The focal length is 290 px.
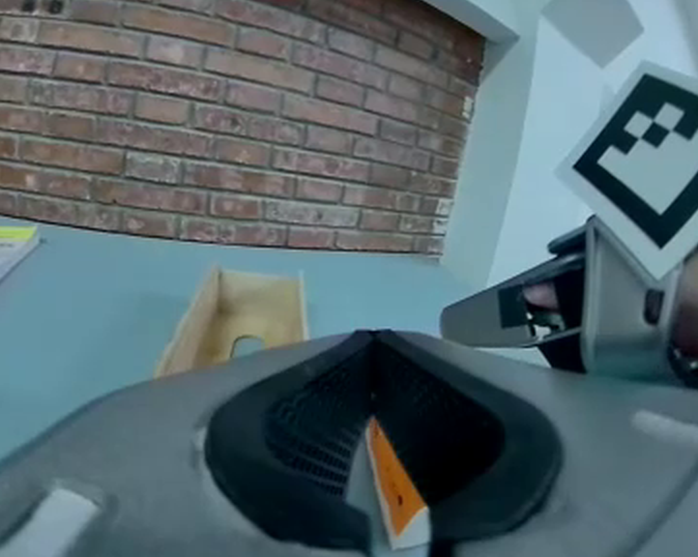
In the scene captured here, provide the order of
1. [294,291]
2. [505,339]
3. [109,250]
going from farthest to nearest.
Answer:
[109,250] → [294,291] → [505,339]

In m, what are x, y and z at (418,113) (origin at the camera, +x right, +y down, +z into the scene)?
(0.180, -0.424, 0.658)

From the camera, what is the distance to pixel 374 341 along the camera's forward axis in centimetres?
11.4

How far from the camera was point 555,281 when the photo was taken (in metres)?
0.12

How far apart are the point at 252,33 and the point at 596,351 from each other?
2.273 feet

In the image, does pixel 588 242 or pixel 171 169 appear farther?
pixel 171 169

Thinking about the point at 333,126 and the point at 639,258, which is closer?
the point at 639,258

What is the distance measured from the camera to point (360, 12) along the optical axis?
485 millimetres

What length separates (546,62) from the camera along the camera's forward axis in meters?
0.52

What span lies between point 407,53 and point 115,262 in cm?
78.2

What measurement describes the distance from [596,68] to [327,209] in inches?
39.18

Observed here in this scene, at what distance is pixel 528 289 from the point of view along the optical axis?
129mm

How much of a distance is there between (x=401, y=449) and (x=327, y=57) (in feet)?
2.25

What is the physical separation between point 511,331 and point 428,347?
0.06 metres

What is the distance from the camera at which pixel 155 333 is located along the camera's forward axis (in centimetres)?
34.8

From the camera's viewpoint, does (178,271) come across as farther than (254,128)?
No

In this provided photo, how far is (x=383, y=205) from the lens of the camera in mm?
744

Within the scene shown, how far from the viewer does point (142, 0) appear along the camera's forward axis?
1.109ft

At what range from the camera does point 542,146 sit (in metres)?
0.62

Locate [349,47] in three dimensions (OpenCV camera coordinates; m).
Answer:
(-0.010, -0.514, 0.522)

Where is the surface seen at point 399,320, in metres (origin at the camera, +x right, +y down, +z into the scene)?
(0.083, 0.072, 0.502)

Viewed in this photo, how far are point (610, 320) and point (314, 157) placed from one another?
2.085 feet

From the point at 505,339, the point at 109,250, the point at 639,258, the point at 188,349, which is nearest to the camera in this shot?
the point at 639,258
